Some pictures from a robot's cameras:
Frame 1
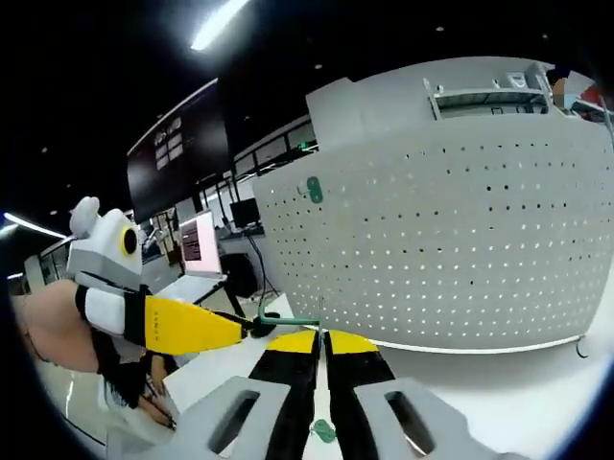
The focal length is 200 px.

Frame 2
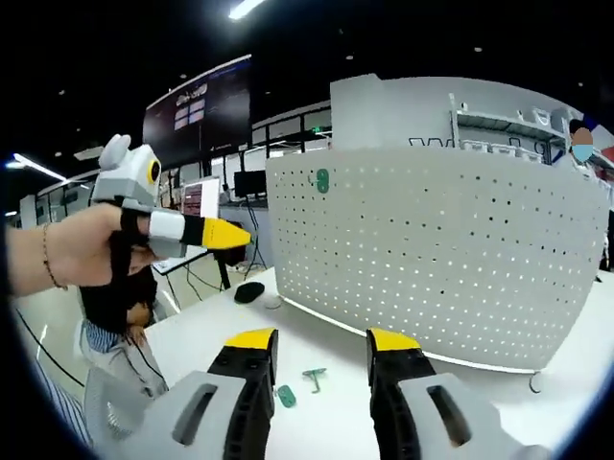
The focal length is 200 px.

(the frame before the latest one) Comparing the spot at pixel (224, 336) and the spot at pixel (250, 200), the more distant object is the spot at pixel (250, 200).
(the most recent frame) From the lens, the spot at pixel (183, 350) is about 32 cm away.
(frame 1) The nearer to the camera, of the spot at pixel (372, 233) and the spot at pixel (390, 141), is the spot at pixel (390, 141).
